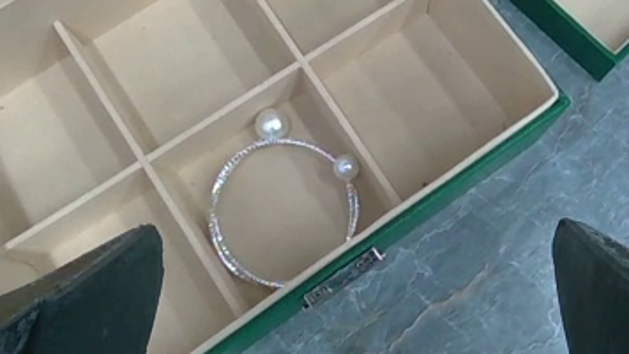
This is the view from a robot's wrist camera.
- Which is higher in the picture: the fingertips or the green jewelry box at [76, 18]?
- In the picture, the green jewelry box at [76, 18] appears higher than the fingertips.
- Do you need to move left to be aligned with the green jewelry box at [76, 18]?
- Yes.
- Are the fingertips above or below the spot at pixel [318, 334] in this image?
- The fingertips appear above the spot at pixel [318, 334] in the image.
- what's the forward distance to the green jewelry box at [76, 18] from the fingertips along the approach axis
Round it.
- Roughly 7 in ahead of the tips.
